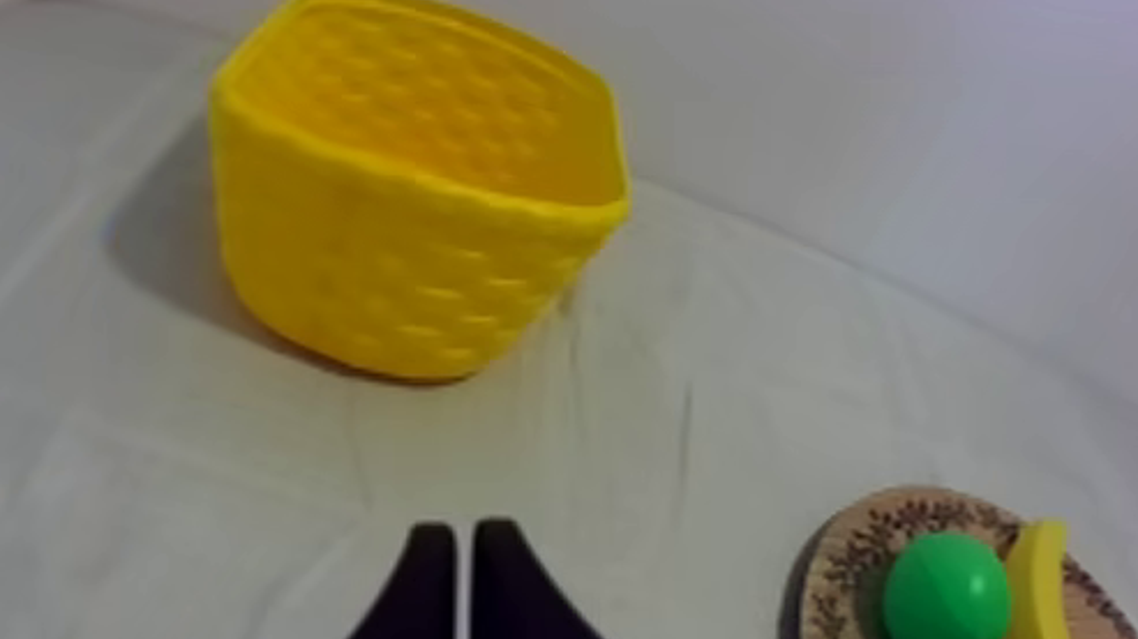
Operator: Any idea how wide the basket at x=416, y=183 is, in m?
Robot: 0.182 metres
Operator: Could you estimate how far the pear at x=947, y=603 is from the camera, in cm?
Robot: 36.1 centimetres
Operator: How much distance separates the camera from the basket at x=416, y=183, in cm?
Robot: 34.9 centimetres
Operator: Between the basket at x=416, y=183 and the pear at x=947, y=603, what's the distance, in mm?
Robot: 305 millimetres
